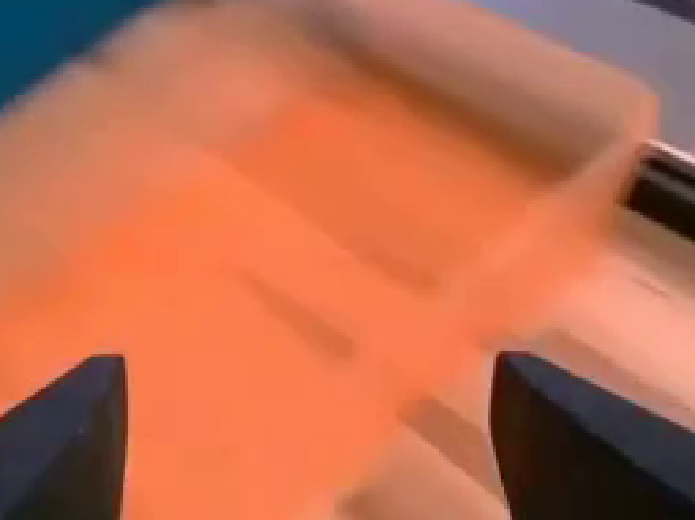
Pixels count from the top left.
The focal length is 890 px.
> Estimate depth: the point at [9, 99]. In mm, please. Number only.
469
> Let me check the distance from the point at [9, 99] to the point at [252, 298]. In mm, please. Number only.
205
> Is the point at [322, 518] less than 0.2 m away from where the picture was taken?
Nope
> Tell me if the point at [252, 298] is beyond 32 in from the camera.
Nope
